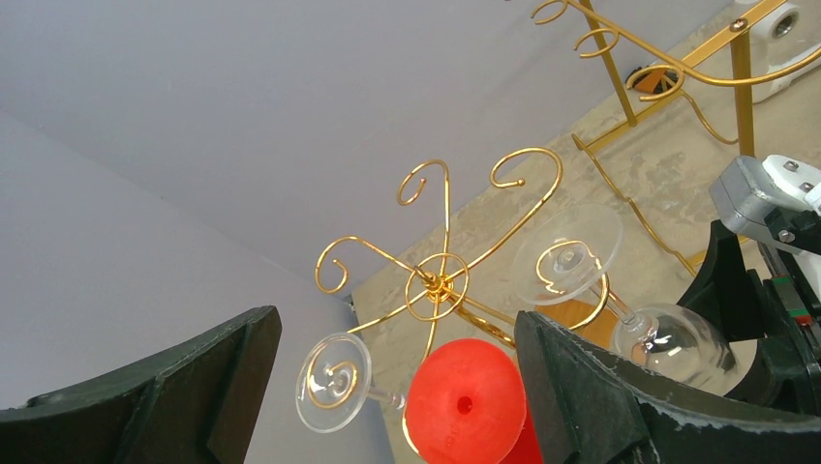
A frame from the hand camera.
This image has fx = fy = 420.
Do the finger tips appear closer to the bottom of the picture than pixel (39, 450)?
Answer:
No
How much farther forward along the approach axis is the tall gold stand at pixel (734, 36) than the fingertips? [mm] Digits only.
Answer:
193
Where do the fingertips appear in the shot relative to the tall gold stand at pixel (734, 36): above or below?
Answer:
Below
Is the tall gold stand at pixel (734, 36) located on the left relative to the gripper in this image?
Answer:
No
